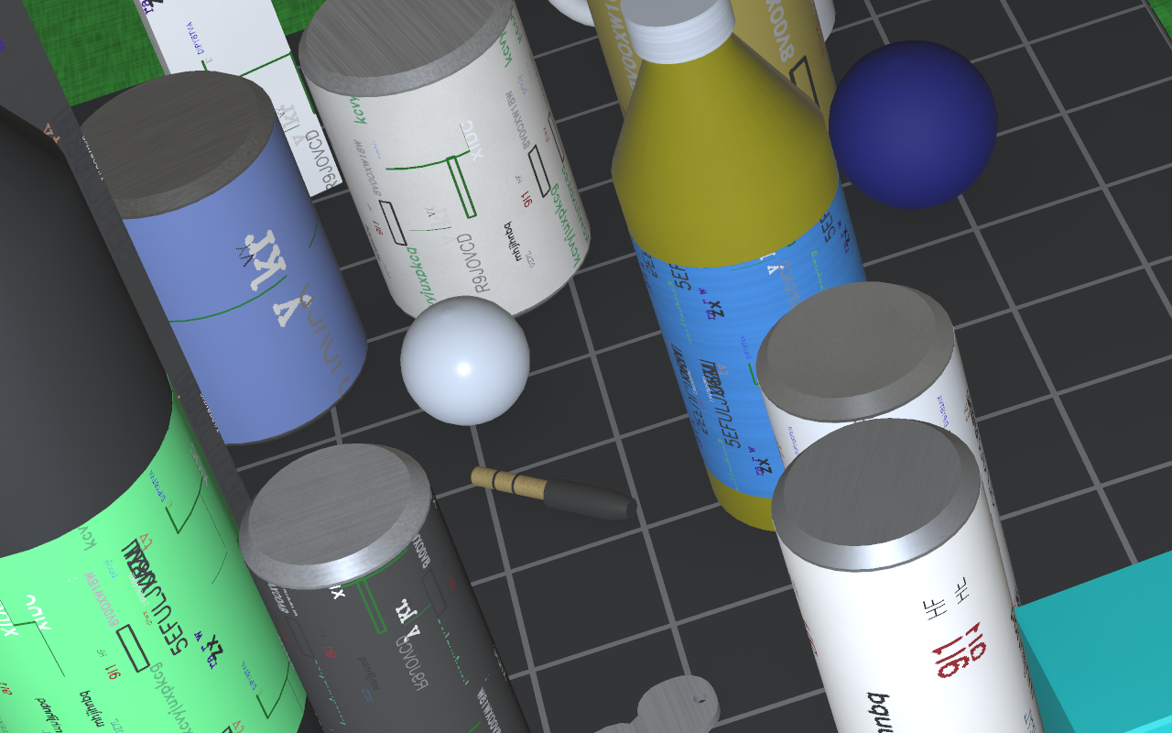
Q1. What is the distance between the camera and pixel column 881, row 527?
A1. Pixel column 881, row 527 sits about 30.3 inches away.

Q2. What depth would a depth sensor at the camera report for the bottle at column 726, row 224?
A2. Somewhere near 35.0 inches.

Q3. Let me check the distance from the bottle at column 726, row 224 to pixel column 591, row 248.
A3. Best guess: 8.4 inches.

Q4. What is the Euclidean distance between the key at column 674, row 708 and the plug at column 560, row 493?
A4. ~4.0 inches

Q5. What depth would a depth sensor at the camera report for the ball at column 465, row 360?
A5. 40.1 inches.

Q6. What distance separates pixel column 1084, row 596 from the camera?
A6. 33.1 inches from the camera.

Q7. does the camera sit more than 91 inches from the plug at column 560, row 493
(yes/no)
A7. No

